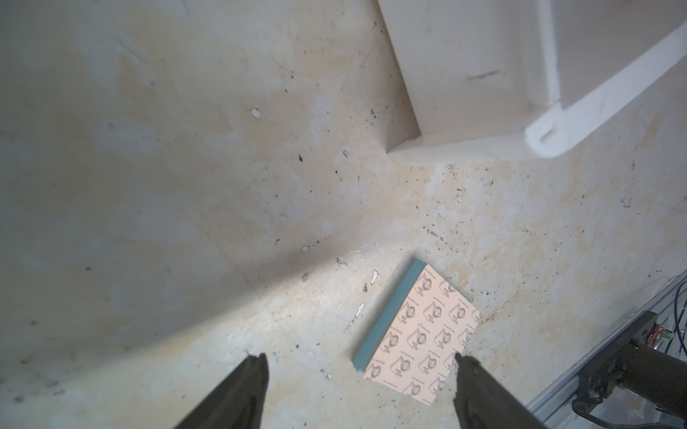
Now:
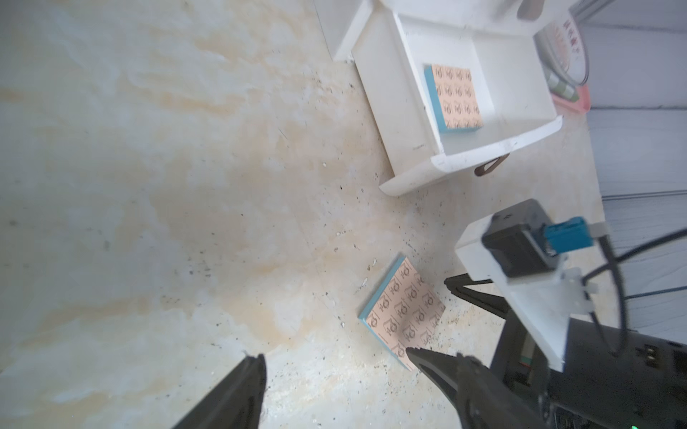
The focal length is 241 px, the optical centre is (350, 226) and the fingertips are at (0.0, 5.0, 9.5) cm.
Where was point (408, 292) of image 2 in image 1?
[429, 312]
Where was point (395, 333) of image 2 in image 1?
[408, 372]
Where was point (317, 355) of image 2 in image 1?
[294, 424]
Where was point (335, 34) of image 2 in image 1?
out of view
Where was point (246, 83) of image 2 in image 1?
out of view
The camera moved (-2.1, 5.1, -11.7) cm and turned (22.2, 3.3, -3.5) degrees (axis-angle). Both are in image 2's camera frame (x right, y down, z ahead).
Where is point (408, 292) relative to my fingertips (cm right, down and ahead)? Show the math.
Match in image 1: (429, 312)
Lens distortion: small
Corrected for the turn = (429, 312) rotated by (-22.2, -3.3, 3.5) degrees = (422, 444)
Parallax in y = 444 − 292 = 152 px
Pixels from centre = 444 − 226 = 218 px
Depth = (focal length × move down − pixels from centre × move ahead) ÷ parallax = (241 × 5.1 − 218 × (-11.7)) ÷ 152 = (1229.1 − (-2550.6)) ÷ 152 = 3779.7 ÷ 152 = 24.9 cm
Right of the camera ≈ 5.9 cm
Down from the camera ≈ 6.4 cm
Offset = (right, down, depth) − fingertips = (5.9, 6.4, 24.9) − (0.0, 5.0, 9.5) = (5.9, 1.4, 15.4) cm
Between the fingers? no
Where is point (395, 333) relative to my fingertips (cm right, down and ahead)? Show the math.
Match in image 1: (408, 372)
Lens distortion: small
Corrected for the turn = (408, 372) rotated by (-22.2, -3.3, 3.5) degrees = (399, 551)
Parallax in y = 551 − 333 = 218 px
Pixels from centre = 551 − 226 = 325 px
Depth = (focal length × move down − pixels from centre × move ahead) ÷ parallax = (241 × 5.1 − 325 × (-11.7)) ÷ 218 = (1229.1 − (-3802.5)) ÷ 218 = 5031.6 ÷ 218 = 23.1 cm
Right of the camera ≈ 4.3 cm
Down from the camera ≈ 9.6 cm
Offset = (right, down, depth) − fingertips = (4.3, 9.6, 23.1) − (0.0, 5.0, 9.5) = (4.3, 4.6, 13.6) cm
Between the fingers? no
